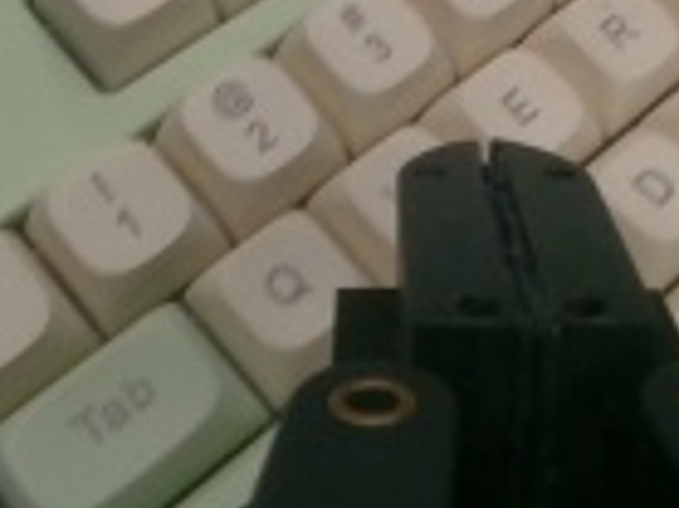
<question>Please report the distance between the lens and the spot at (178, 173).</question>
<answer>~12.9 cm.</answer>
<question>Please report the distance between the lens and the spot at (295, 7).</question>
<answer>~14.2 cm.</answer>
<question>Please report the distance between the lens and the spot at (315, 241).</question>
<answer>~12.5 cm.</answer>
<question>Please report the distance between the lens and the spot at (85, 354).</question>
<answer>~12.1 cm.</answer>
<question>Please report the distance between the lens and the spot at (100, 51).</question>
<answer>~13.4 cm.</answer>
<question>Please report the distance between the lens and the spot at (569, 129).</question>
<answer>~13.3 cm.</answer>
